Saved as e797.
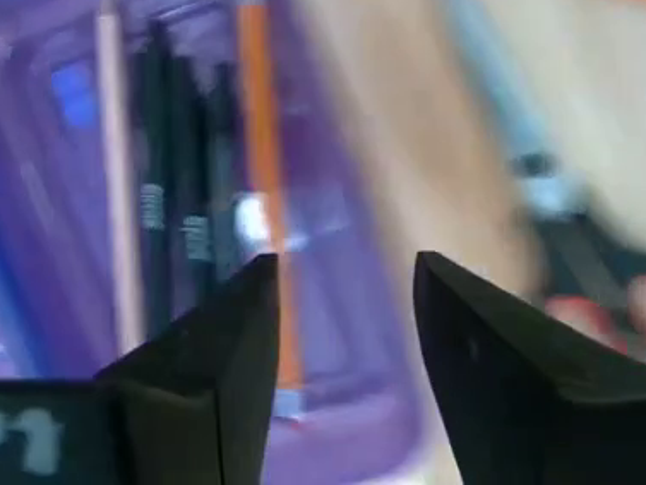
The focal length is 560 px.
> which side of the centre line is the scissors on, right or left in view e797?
right
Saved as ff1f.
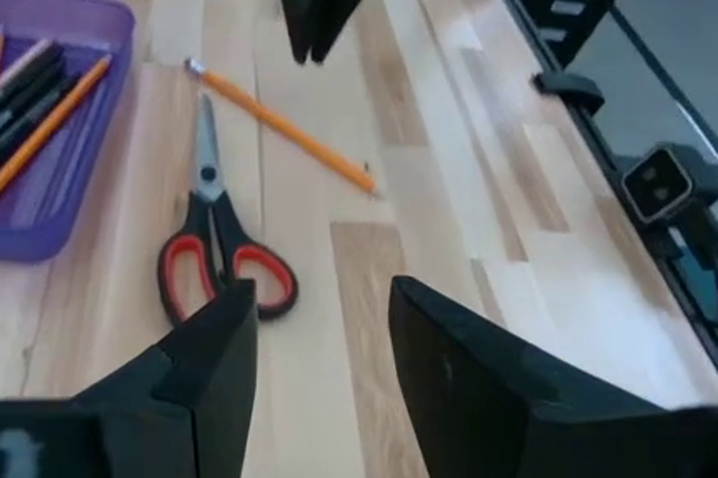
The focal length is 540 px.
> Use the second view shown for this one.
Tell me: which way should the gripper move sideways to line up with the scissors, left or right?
left
